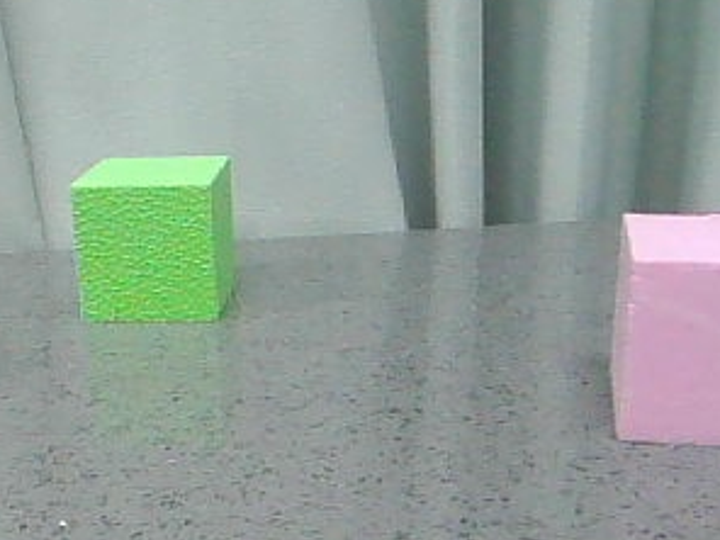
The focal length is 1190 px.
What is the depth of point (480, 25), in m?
0.618
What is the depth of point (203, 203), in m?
0.495
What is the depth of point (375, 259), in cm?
59.4
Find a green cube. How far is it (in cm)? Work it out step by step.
Location: (154, 217)
Edges: (151, 160), (157, 320)
Size in the image = √((157 − 151)² + (320 − 160)²) = 160 px
Physical size ≈ 7.2 cm
Depth = focal length × physical size ÷ size in the image = 1190 × 7.2 ÷ 160 = 53.5 cm
